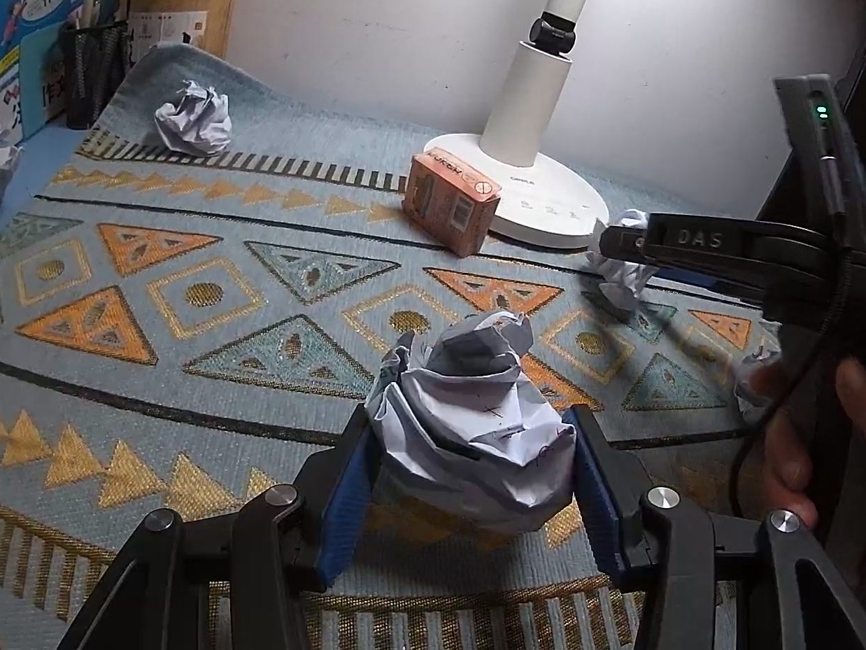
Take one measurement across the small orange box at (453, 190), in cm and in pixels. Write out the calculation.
Real span ≈ 4.6 cm
Opposite edges: (428, 232), (469, 166)
Span in the image = √((469 - 428)² + (232 - 166)²) = 78 px
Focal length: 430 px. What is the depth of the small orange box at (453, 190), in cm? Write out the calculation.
Distance = focal length × real span / span in the image = 430 × 4.6 / 78 = 25.4 cm
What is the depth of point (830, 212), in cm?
10.9
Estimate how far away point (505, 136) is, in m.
0.325
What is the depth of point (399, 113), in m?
0.363
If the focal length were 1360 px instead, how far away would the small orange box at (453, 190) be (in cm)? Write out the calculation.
Distance = focal length × real span / span in the image = 1360 × 4.6 / 78 = 80.2 cm
